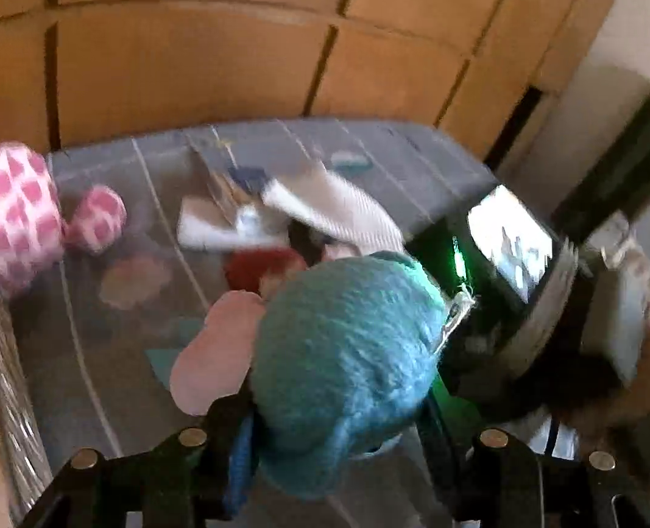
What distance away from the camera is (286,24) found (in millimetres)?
423

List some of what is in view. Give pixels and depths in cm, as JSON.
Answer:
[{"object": "teal plush", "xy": [345, 360], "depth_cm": 8.7}, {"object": "grey bedspread", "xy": [114, 330], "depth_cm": 23.1}]

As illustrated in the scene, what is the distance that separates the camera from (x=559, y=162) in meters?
1.107

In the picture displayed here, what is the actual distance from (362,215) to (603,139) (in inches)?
45.07

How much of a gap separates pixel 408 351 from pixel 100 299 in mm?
244

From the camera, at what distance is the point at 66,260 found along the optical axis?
25.1cm

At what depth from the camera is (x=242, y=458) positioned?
0.075m

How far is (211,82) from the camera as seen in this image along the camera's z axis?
43.0 cm

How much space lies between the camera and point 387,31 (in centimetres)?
52.2

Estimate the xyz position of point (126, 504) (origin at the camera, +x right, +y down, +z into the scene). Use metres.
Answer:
(-0.045, 0.053, 0.061)

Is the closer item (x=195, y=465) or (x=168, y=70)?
(x=195, y=465)

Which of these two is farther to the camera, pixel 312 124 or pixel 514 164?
pixel 514 164

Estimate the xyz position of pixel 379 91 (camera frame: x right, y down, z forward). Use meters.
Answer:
(0.096, -0.313, 0.622)

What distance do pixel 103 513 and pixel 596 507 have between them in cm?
9.5

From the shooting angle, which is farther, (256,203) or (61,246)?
(256,203)

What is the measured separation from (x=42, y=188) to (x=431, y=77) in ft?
2.307

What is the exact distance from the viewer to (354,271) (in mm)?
103

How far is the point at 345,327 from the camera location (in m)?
0.091
